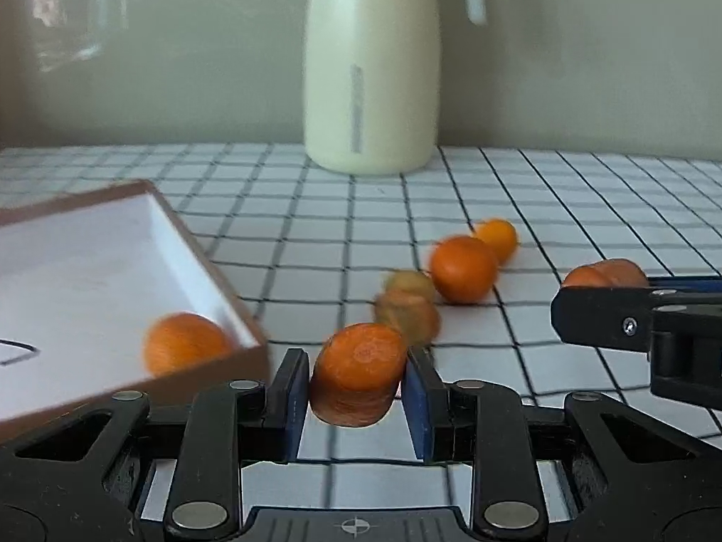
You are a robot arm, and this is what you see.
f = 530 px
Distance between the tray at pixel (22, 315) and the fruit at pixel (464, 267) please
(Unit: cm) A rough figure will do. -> 27 cm
